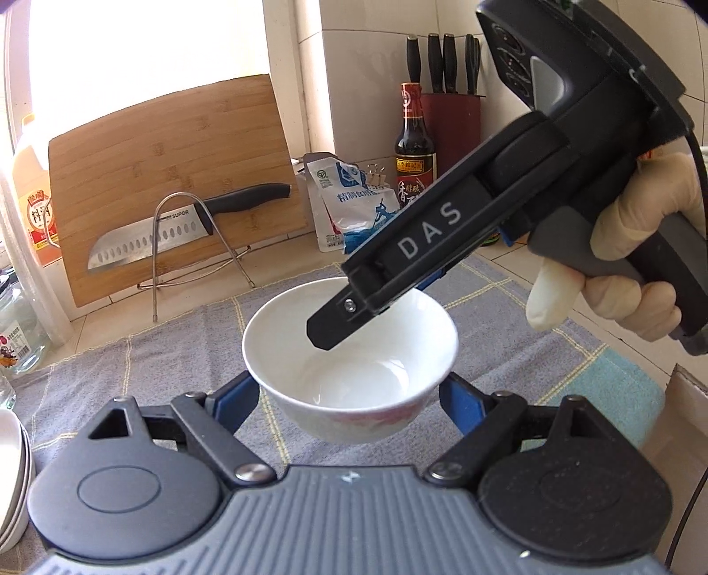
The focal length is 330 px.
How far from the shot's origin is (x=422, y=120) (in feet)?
1.492

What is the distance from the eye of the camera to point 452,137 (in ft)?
1.605

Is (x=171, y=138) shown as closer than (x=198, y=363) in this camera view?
No

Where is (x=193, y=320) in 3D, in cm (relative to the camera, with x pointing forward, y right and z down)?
(38.3, -19.8, 2.9)

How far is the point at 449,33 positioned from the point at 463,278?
17.90 inches

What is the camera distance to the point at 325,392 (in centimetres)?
16.5

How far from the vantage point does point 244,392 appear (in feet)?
0.404

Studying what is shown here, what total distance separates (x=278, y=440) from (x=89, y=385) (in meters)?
0.256

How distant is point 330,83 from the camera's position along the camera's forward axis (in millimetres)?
462

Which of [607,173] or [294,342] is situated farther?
[294,342]

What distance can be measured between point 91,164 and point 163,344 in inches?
10.74

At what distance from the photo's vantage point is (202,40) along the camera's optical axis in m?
0.439

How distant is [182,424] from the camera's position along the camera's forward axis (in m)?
0.079

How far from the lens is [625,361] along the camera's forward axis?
0.813ft

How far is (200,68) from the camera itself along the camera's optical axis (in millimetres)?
473

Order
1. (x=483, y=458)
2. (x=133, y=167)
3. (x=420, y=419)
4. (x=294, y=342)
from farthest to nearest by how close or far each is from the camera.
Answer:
(x=133, y=167), (x=420, y=419), (x=294, y=342), (x=483, y=458)

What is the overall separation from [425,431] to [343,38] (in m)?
0.575

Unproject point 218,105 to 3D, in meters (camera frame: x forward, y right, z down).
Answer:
(0.384, -0.187, -0.273)

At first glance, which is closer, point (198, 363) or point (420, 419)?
point (420, 419)

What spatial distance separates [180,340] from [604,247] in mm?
400

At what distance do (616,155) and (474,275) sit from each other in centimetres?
33.9

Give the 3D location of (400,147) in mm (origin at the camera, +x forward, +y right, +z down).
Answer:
(480, 80, -238)

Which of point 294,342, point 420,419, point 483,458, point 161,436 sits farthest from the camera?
point 420,419
